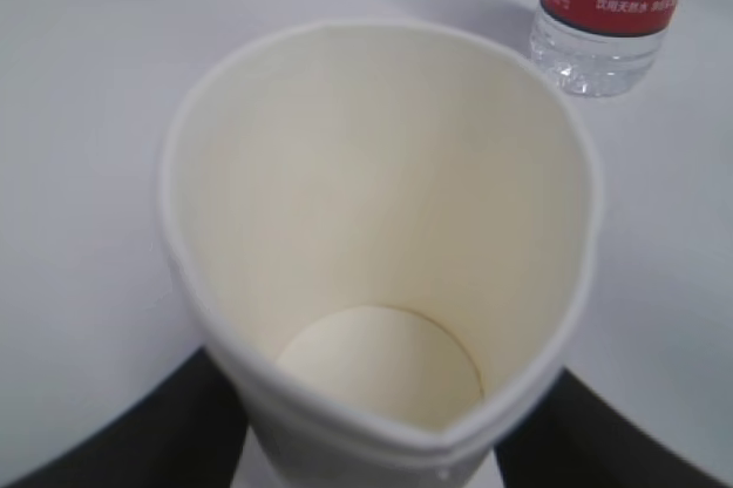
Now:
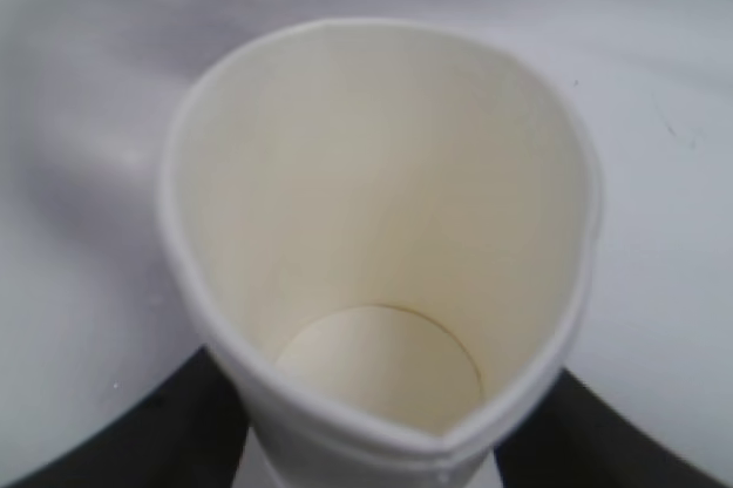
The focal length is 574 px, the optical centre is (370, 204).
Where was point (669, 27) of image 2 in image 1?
out of view
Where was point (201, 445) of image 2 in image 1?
on the gripper
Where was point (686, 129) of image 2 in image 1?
out of view
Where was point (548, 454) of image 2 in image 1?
on the gripper
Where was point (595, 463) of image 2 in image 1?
on the gripper
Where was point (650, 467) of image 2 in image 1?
on the gripper
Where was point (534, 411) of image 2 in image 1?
on the gripper
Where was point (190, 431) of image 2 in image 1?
on the gripper
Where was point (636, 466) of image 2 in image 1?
on the gripper
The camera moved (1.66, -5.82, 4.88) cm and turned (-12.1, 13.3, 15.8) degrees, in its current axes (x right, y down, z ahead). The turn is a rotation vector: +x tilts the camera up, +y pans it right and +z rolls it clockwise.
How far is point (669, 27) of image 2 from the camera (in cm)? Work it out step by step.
Same point in image 1: out of view, so can't triangulate
Depth ≈ 32.5 cm
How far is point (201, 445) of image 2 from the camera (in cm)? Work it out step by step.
Same point in image 1: it moves with the camera, so can't triangulate
Depth ≈ 7.9 cm
